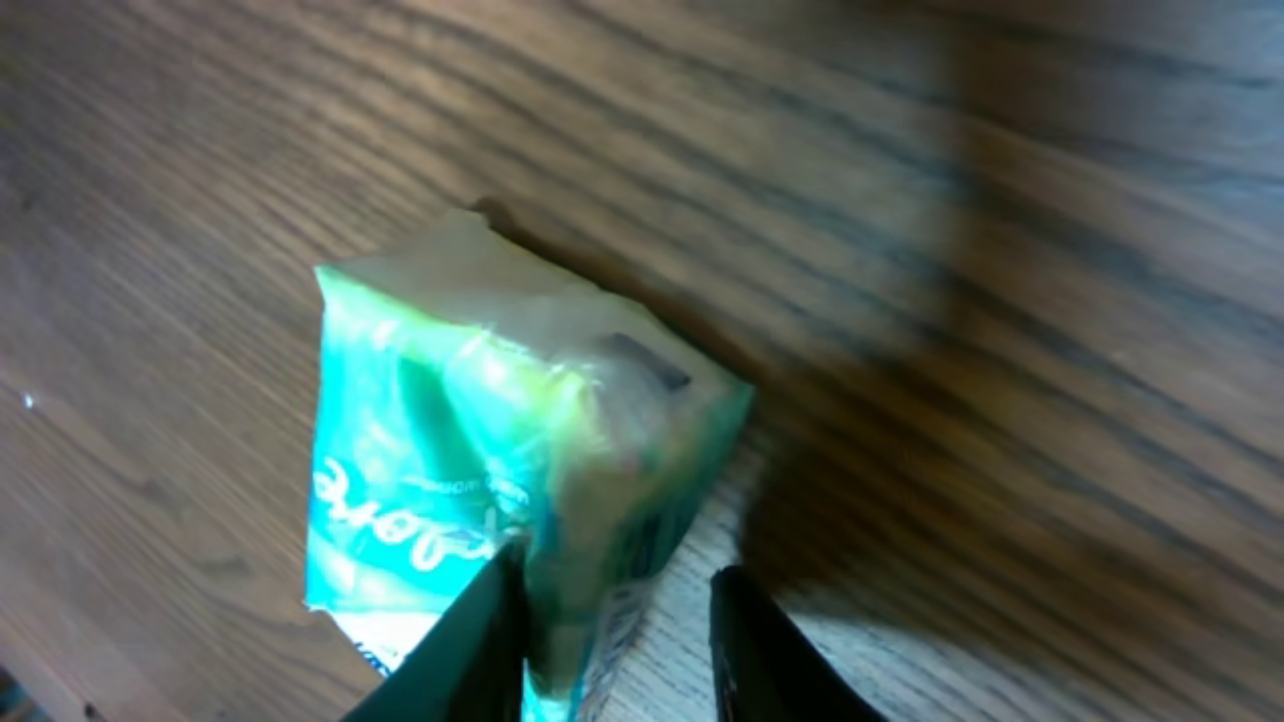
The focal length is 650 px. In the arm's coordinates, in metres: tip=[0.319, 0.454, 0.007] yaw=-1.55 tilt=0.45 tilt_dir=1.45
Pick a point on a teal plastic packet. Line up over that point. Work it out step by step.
Teal plastic packet: at (528, 420)
Going straight down, the gripper lands at: (635, 597)
Error right in the picture: about -0.008 m
Error up in the picture: about 0.032 m
Picture right, in the arm's axes = (cos(yaw), sin(yaw)) = (cos(-1.55), sin(-1.55)) = (0.021, -1.000)
Picture up, in the arm's axes = (-sin(yaw), cos(yaw)) = (1.000, 0.021)
Move = error right * picture right + error up * picture up = -0.008 * (0.021, -1.000) + 0.032 * (1.000, 0.021) = (0.032, 0.009) m
Goal = tip + move = (0.319, 0.454) + (0.032, 0.009) = (0.351, 0.463) m
Distance to move = sqrt(0.032^2 + 0.009^2) = 0.033 m
Lined up before the move (within 0.02 m)? 0.033 >= 0.02, so no
